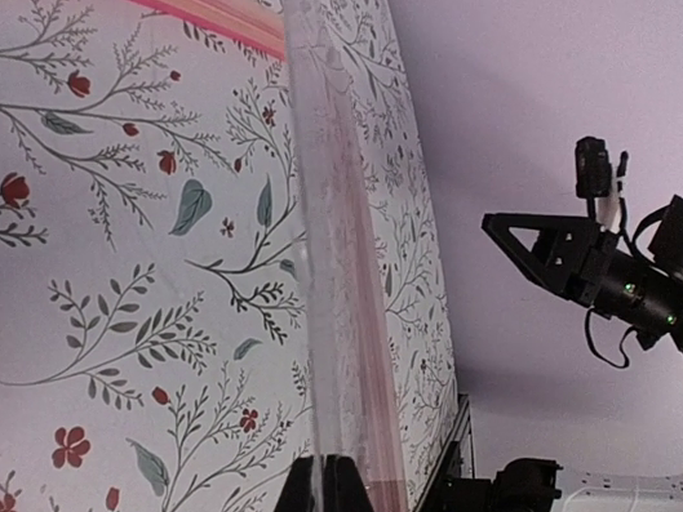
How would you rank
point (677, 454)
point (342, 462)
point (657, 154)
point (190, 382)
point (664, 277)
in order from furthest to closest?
point (677, 454)
point (657, 154)
point (664, 277)
point (190, 382)
point (342, 462)

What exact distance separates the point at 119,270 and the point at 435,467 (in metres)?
0.492

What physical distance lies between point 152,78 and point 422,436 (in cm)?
45.0

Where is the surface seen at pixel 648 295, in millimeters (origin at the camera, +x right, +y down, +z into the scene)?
(271, 36, 323)

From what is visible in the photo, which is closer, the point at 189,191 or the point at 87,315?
the point at 87,315

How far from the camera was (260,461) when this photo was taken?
22.1 cm

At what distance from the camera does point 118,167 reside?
0.163 meters

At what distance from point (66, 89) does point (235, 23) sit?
123 millimetres

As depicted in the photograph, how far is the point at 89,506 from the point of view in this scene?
0.420ft

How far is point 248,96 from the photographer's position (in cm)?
25.0

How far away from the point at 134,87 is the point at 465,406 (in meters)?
0.661

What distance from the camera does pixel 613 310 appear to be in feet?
1.109

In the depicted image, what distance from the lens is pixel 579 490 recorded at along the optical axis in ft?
1.352

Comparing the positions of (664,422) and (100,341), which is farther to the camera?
(664,422)

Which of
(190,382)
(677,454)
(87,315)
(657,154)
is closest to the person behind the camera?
(87,315)

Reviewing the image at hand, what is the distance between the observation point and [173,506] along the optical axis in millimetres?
164

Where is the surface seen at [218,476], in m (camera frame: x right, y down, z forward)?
(-0.059, 0.109, 0.192)

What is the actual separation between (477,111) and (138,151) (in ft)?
1.759

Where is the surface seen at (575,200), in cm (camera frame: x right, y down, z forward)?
(33.2, -7.8, 56.4)

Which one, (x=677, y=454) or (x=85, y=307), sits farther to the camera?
(x=677, y=454)

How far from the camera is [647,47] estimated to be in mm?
472

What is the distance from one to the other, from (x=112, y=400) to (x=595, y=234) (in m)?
0.343

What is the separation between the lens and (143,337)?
0.167 meters
